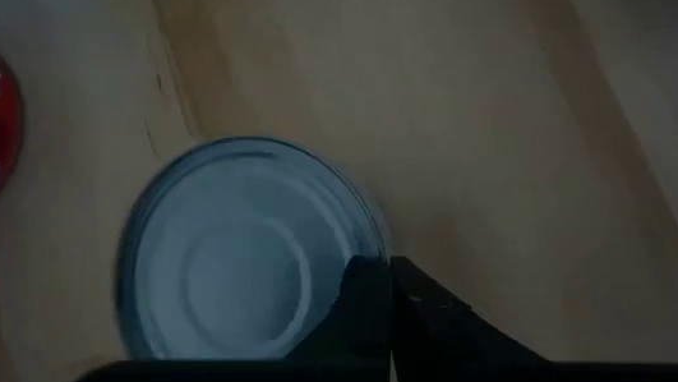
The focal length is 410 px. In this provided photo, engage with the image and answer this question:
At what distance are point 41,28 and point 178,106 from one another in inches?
3.12

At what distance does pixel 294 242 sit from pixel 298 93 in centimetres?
6.2

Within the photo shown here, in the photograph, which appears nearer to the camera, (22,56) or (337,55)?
(337,55)

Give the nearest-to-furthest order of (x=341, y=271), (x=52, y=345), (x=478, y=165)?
(x=341, y=271) → (x=478, y=165) → (x=52, y=345)

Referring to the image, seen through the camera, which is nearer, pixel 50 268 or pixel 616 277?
pixel 616 277

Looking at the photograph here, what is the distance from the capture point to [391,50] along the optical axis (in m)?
0.144

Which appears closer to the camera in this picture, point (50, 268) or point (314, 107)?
point (314, 107)

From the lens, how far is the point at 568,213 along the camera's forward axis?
124 millimetres

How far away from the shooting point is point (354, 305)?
75mm

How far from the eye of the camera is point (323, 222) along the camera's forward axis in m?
0.112

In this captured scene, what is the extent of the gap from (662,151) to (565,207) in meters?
0.032

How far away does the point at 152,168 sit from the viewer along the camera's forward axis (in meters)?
0.164

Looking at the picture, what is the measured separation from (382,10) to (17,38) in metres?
0.162

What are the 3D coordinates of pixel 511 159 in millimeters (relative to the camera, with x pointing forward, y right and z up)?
(130, 55, 10)

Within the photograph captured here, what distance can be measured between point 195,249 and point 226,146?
0.030 m

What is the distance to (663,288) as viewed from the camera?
11.5cm

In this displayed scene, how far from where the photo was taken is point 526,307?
124 millimetres

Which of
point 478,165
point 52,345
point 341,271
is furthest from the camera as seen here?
point 52,345

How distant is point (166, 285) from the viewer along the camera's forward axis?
0.386ft

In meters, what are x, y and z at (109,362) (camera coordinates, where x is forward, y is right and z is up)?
(0.161, -0.089, -0.066)

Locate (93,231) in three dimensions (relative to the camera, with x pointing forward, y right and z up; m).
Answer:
(0.168, -0.098, -0.017)

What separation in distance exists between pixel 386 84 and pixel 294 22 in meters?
0.043

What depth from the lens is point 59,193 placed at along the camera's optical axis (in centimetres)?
17.5
